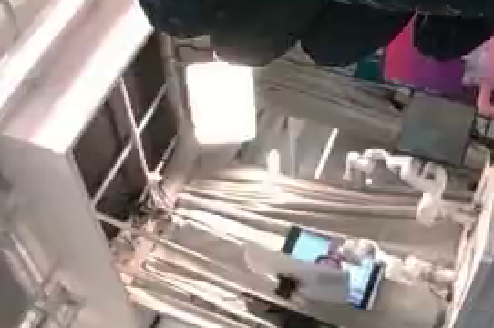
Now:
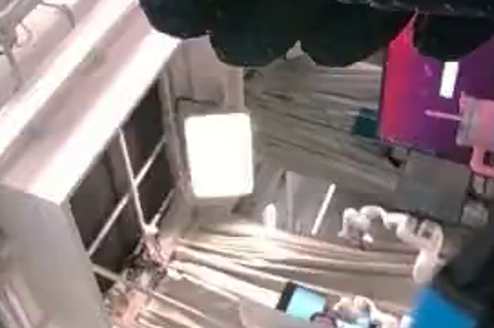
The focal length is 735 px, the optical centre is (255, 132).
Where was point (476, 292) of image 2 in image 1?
moved
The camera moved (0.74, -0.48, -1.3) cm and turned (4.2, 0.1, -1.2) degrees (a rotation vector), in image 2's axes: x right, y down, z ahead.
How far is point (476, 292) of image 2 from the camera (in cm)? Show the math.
In image 1: it moved, so can't triangulate
Estimated depth: about 18.6 cm
